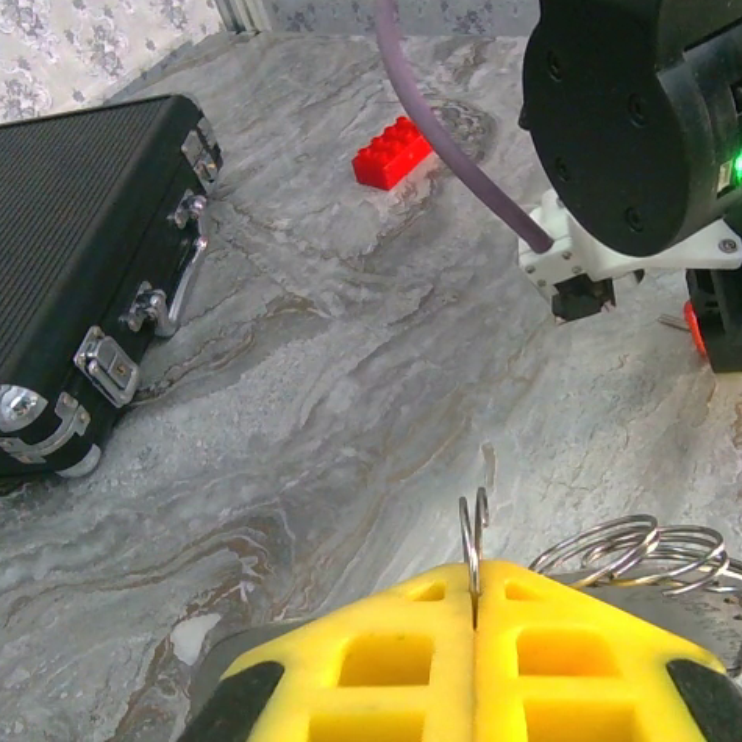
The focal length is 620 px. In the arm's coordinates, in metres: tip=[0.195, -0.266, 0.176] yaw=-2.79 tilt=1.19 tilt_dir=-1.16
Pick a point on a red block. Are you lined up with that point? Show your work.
Red block: pixel (389, 156)
Going straight down, the gripper lands: below the picture
Offset right in the picture ≈ -0.076 m
Offset up in the picture ≈ 0.378 m
Picture right, in the arm's axes = (cos(yaw), sin(yaw)) = (cos(-2.79), sin(-2.79)) = (-0.939, -0.344)
Picture up, in the arm's axes = (-sin(yaw), cos(yaw)) = (0.344, -0.939)
Move = offset right * picture right + offset up * picture up = -0.076 * (-0.939, -0.344) + 0.378 * (0.344, -0.939) = (0.201, -0.329) m
Goal = tip + move = (0.195, -0.266) + (0.201, -0.329) = (0.396, -0.595) m
Length of the move = sqrt(0.201^2 + (-0.329)^2) = 0.386 m
Lined up (within 0.02 m)? 0.386 >= 0.02, so no
